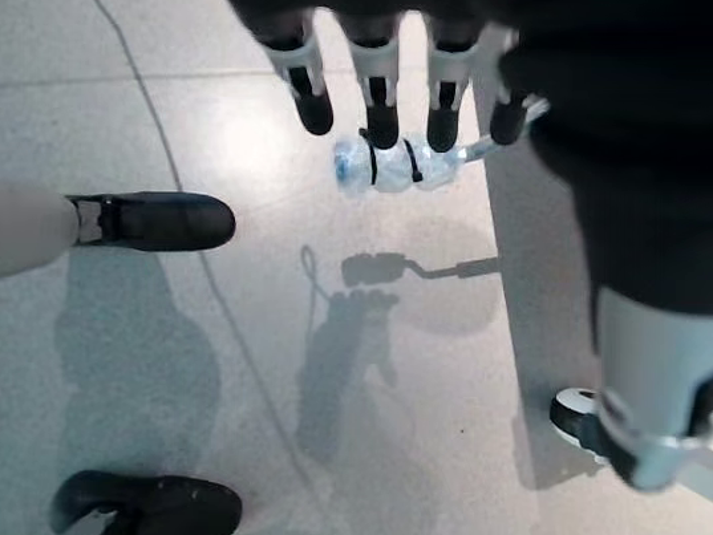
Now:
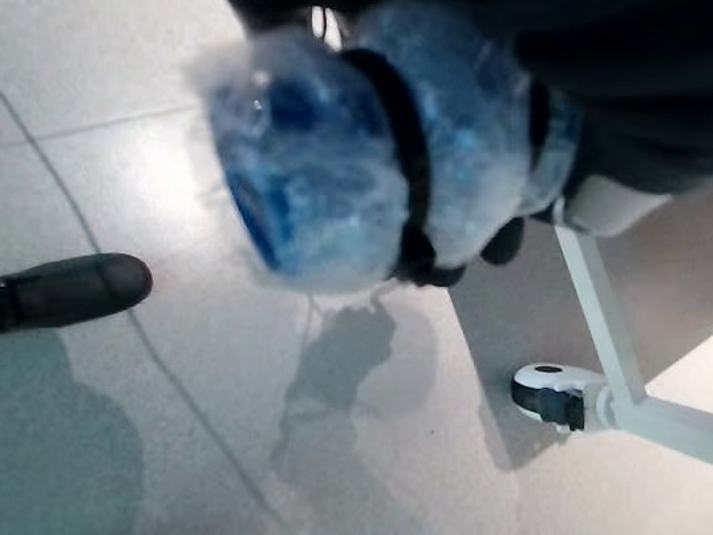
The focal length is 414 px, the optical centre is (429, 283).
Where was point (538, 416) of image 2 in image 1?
[576, 440]
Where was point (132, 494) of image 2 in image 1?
[178, 420]
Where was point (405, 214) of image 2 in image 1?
moved
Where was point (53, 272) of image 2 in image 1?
[153, 201]
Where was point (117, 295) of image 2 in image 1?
[203, 234]
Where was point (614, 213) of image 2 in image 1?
moved
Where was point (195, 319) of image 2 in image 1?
[266, 270]
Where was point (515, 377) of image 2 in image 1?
[558, 397]
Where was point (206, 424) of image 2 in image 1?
[256, 371]
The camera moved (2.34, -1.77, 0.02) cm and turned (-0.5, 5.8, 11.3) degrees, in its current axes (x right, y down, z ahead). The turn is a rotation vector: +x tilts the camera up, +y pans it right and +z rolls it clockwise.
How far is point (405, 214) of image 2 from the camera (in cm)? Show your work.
Match in image 1: it moved, so can't triangulate
Depth ≈ 12.0 cm
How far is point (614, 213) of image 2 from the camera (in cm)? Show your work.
Match in image 1: it moved, so can't triangulate
Depth ≈ 12.1 cm
